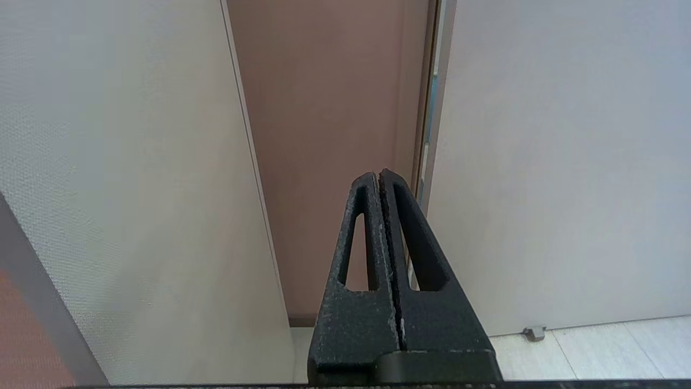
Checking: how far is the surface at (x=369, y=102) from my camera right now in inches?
Roughly 24.3 inches

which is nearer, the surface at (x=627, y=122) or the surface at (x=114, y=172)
The surface at (x=114, y=172)

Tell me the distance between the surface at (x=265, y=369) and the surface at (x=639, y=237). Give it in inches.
Roughly 30.1 inches

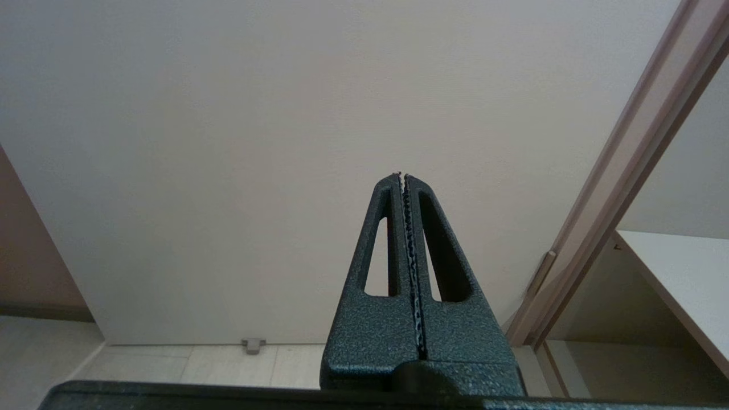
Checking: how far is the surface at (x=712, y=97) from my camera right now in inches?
Roughly 19.1 inches

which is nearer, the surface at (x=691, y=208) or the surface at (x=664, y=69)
The surface at (x=664, y=69)

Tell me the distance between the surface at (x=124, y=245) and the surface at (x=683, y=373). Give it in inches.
Roughly 47.3 inches

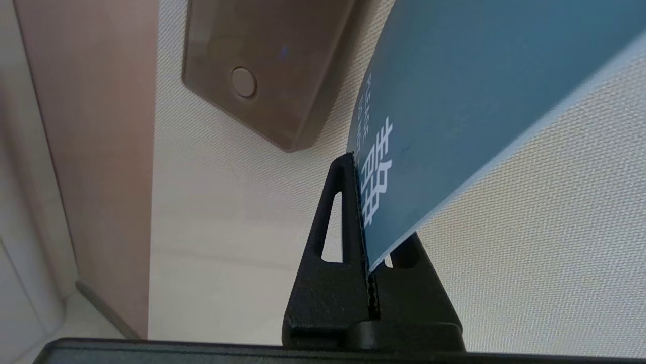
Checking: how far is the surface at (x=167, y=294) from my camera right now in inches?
Roughly 13.5 inches

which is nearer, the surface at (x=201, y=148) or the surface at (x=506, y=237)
The surface at (x=506, y=237)

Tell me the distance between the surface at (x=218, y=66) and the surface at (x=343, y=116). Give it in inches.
Roughly 2.2 inches

